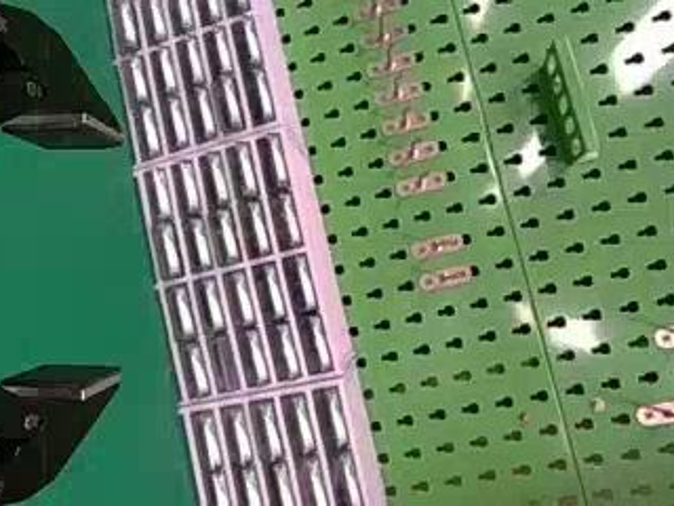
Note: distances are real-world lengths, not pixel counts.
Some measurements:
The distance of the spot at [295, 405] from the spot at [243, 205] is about 0.265 metres.
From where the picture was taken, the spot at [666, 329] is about 0.650 metres away.
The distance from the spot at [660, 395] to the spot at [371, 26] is 0.698 metres.
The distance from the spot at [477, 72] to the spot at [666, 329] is 0.463 metres.
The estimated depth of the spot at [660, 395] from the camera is 0.646 metres.
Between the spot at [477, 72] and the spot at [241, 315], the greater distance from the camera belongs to the spot at [477, 72].
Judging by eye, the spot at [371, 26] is 0.743 metres from the camera.
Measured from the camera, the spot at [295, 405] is 0.566 metres away.
